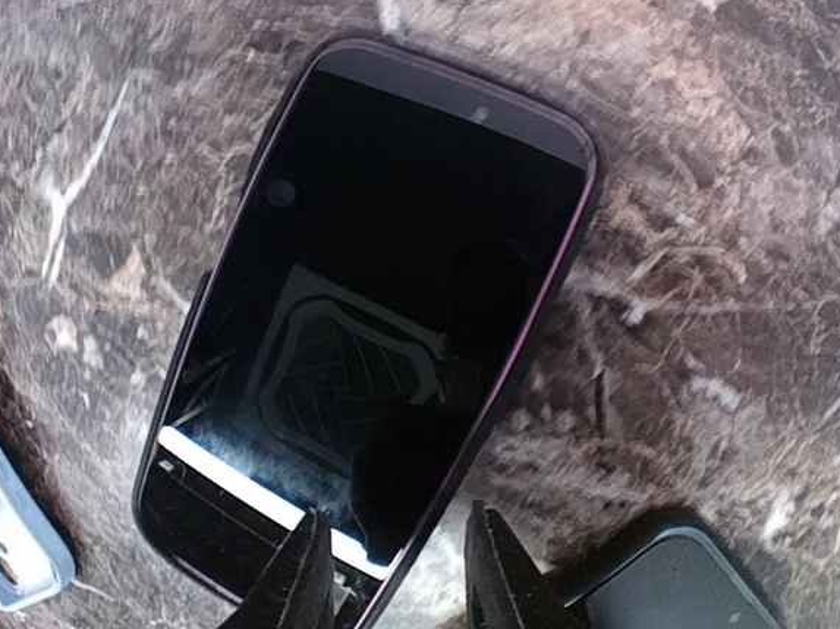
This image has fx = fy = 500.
would 0.5 in of forward travel leave the gripper short of the black phone yes
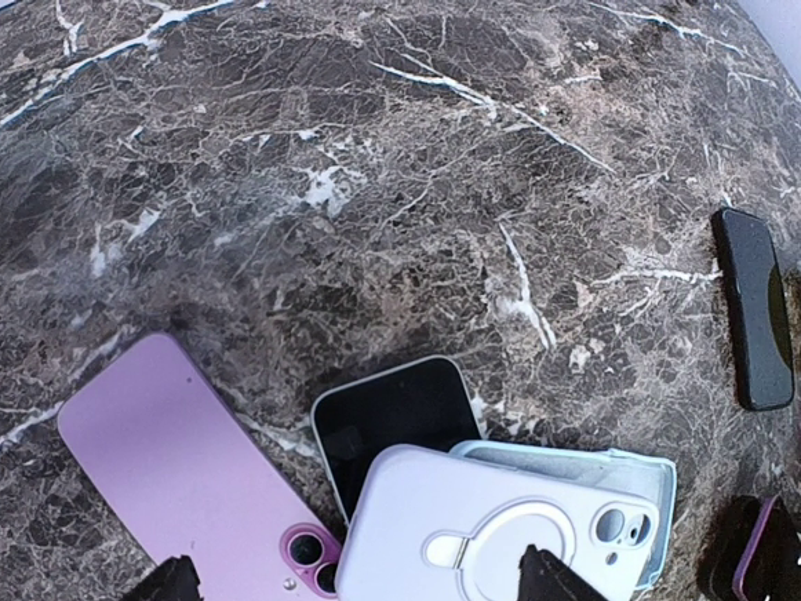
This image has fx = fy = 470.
would 2.8 in of forward travel leave the gripper short of the black-screened phone at pixel (394, 421) yes
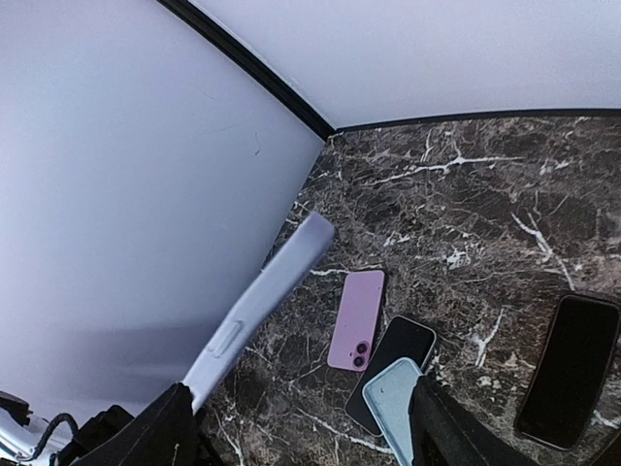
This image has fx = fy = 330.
would 3 in of forward travel leave the gripper short of the black phone at pixel (392, 359) yes
